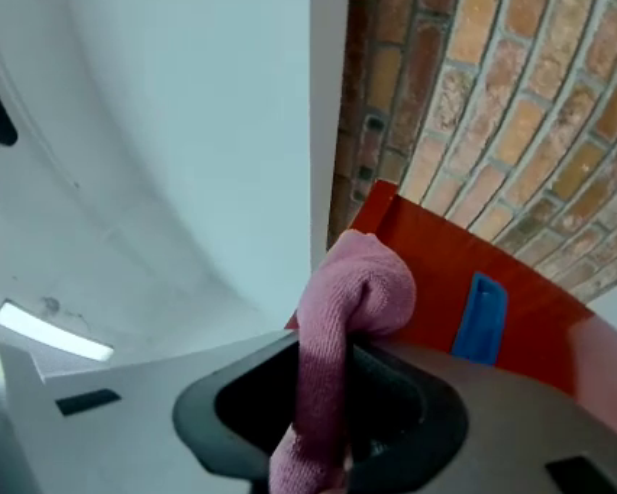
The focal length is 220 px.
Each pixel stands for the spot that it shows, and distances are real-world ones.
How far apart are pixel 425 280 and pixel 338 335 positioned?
10.6 cm

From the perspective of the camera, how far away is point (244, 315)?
8.597 ft

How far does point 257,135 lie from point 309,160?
0.389 feet

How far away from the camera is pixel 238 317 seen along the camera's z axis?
8.496ft

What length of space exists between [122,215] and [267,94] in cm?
184.5

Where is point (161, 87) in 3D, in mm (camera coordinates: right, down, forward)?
(-397, -402, 432)

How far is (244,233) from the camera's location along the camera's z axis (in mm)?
850

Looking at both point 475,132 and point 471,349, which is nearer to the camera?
point 471,349

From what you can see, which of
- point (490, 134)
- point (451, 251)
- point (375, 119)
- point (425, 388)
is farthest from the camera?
point (375, 119)

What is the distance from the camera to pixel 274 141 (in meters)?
0.361

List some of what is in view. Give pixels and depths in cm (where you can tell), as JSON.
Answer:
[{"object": "red side panel", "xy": [548, 319]}, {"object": "blue handle", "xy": [483, 316], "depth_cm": 14.0}, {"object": "cloth", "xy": [352, 297]}]

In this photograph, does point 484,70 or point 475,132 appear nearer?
point 484,70

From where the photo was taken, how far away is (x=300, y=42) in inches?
7.76

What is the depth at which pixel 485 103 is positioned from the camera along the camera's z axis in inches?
8.68

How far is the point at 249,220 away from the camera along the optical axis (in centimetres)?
71.0

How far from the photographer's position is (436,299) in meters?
0.150

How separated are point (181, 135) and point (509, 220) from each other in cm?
85.0

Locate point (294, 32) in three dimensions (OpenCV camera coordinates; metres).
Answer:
(-0.022, -0.251, 0.189)
